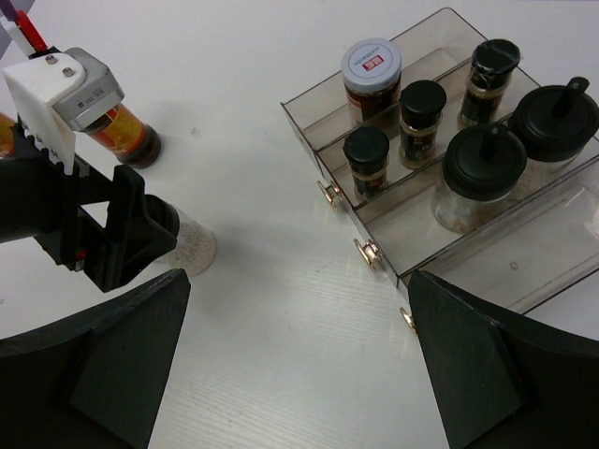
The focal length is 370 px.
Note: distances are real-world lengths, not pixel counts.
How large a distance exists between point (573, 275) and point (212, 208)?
400 mm

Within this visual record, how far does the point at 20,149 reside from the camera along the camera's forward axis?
0.870 ft

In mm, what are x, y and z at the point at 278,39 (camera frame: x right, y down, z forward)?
(-26, -273, 546)

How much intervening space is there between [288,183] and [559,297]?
1.011ft

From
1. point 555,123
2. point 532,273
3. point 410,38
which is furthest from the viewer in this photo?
point 410,38

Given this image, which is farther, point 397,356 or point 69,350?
point 397,356

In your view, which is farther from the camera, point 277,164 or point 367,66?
point 277,164

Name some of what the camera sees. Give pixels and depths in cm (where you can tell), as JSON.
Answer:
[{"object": "white-lidded bottle", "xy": [372, 71], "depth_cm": 36.8}, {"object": "clear tray", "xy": [487, 253]}]

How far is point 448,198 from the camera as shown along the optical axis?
338 mm

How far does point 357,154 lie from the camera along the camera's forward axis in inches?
13.07

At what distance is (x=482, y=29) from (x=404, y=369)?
0.429 m

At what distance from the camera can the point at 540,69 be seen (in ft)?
1.415

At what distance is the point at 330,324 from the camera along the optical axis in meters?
0.392

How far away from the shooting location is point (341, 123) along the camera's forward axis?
18.50 inches

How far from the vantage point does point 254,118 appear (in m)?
0.507

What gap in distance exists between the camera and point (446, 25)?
0.440 metres

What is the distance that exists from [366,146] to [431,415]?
0.258m

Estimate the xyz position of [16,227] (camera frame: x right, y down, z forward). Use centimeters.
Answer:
(-18.3, 0.3, 23.9)
